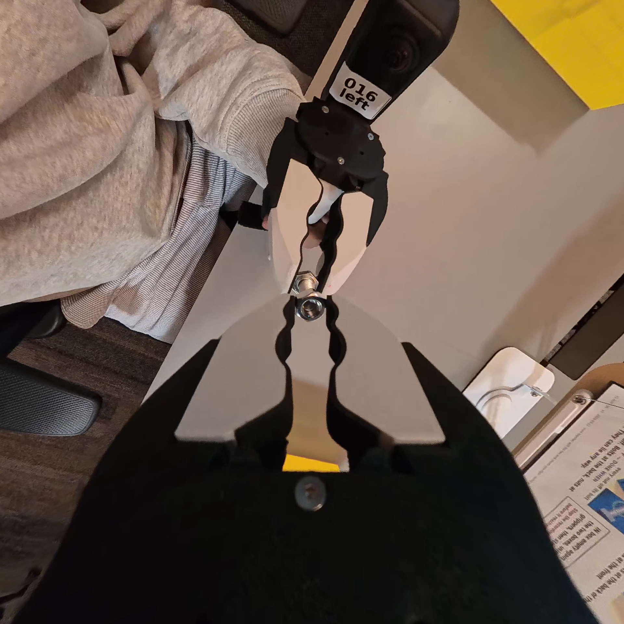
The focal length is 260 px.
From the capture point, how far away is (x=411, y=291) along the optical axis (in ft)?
1.31

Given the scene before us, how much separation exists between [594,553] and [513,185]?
1.505ft

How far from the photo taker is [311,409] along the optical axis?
0.45 m

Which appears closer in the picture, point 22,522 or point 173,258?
point 173,258

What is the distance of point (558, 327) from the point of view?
470mm

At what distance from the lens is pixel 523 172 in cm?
36.0

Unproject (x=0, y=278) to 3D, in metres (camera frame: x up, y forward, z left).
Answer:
(0.023, 0.181, 0.215)

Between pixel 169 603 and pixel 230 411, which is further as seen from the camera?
pixel 230 411

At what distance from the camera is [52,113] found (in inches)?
7.83

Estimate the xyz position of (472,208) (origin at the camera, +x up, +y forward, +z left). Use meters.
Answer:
(0.145, 0.368, -0.226)

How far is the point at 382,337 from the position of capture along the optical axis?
0.10m

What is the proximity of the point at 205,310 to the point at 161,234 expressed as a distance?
0.11 meters

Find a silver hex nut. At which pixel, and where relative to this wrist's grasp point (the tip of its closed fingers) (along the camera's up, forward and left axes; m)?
[309, 309], offset (-0.006, -0.003, 0.001)

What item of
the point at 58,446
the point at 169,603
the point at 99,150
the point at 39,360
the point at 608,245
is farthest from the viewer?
the point at 58,446

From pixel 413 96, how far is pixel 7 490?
6.957 feet

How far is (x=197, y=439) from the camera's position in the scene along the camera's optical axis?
2.49 inches

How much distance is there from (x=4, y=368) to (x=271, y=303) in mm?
395

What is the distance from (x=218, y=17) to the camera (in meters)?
0.24
